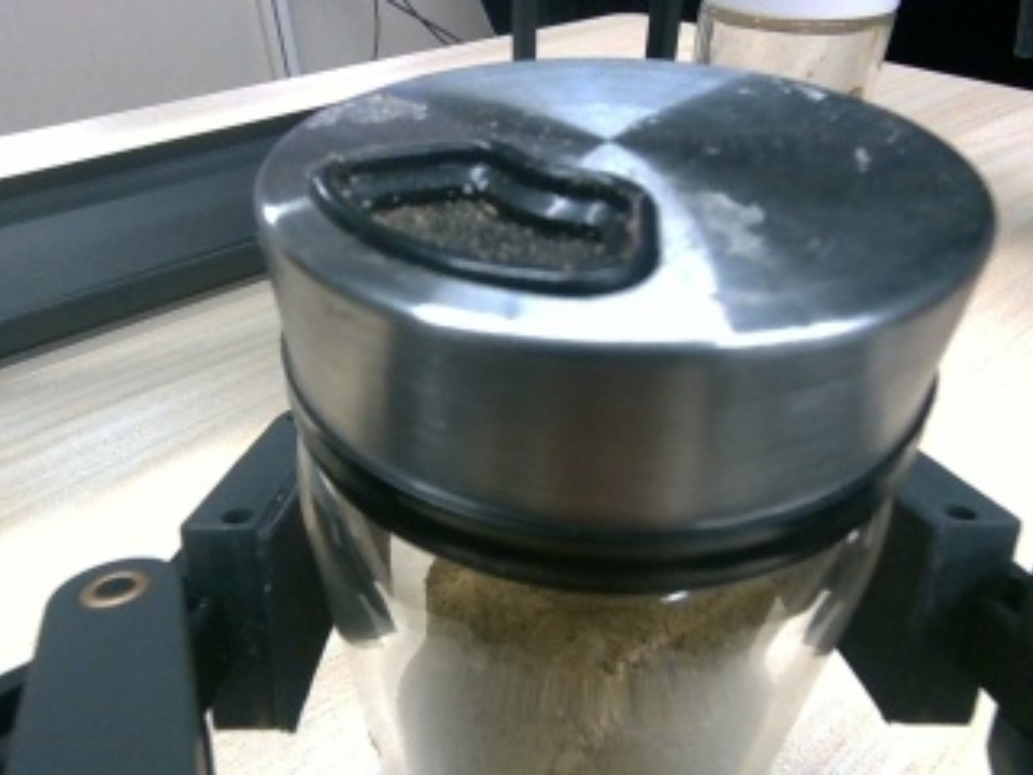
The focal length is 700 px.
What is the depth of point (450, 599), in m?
0.06
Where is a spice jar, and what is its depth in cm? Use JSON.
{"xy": [621, 301], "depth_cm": 4.9}
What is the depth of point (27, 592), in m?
0.20
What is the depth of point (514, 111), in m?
0.07
